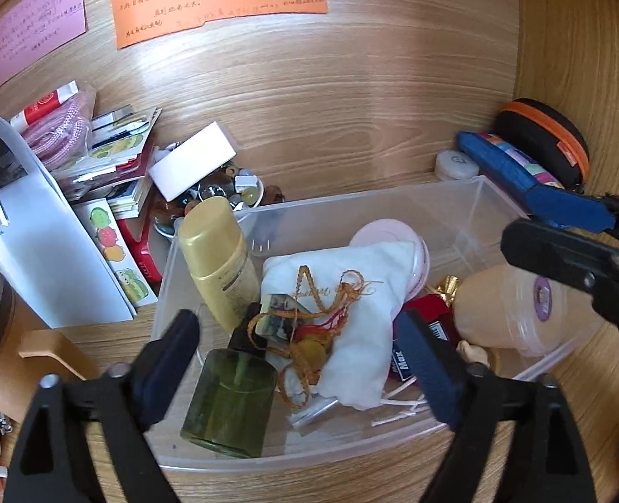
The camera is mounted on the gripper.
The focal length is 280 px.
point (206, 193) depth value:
23 cm
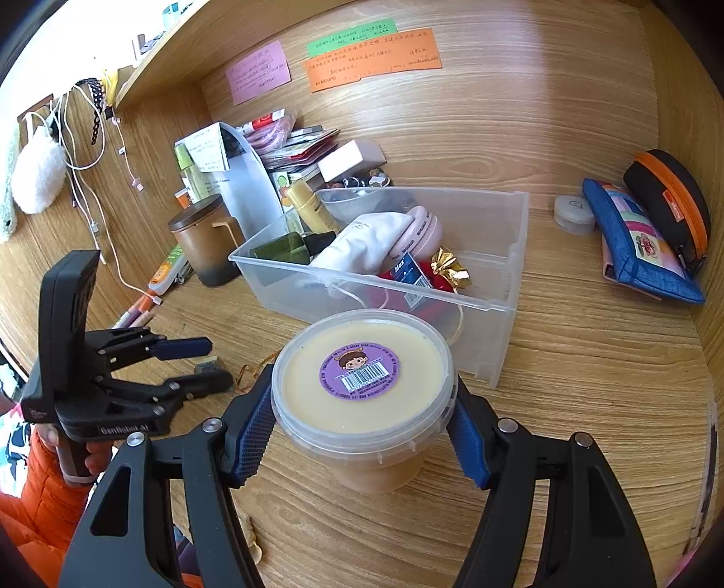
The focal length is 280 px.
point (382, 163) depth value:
40 cm
